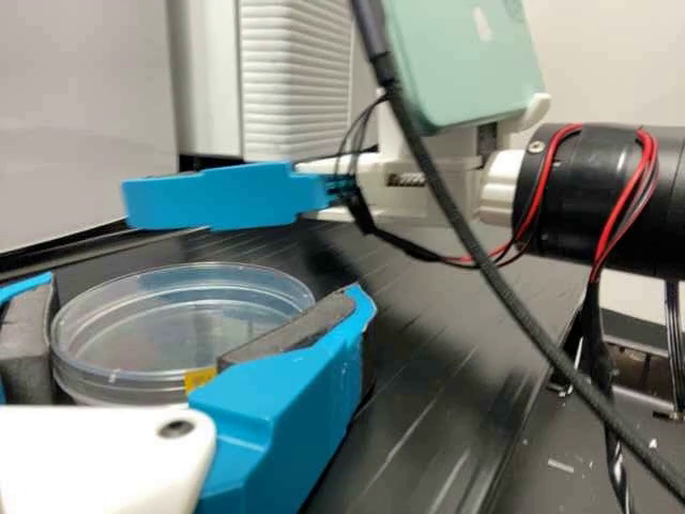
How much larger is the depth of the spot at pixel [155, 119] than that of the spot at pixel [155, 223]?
11.5 cm

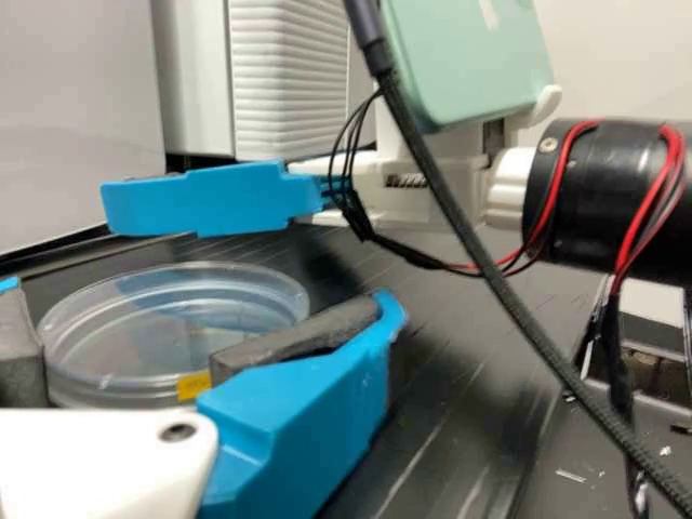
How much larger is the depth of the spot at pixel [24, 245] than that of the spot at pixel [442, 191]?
17.4 cm

